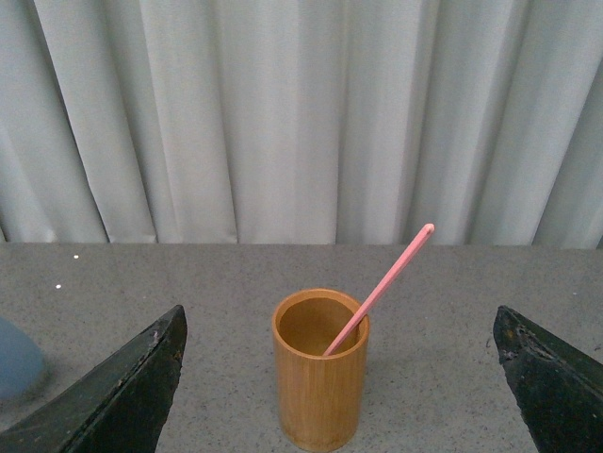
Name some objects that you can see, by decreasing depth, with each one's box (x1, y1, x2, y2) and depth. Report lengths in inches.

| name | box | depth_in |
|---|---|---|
| gray curtain | [0, 0, 603, 248] | 21.2 |
| pink straw | [323, 224, 434, 356] | 11.0 |

